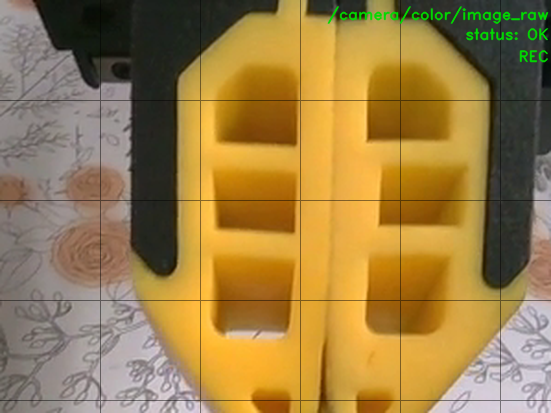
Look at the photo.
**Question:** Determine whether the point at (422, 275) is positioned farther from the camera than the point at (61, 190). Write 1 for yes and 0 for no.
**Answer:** 0

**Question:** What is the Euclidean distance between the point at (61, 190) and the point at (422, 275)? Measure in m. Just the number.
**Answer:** 0.265

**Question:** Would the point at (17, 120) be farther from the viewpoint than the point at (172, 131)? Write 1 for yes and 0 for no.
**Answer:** 1

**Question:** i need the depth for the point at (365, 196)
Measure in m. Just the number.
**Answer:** 0.091

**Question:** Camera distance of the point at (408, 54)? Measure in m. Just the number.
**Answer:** 0.093

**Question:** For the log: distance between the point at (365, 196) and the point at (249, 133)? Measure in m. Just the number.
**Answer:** 0.020

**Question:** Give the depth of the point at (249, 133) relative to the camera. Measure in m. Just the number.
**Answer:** 0.101

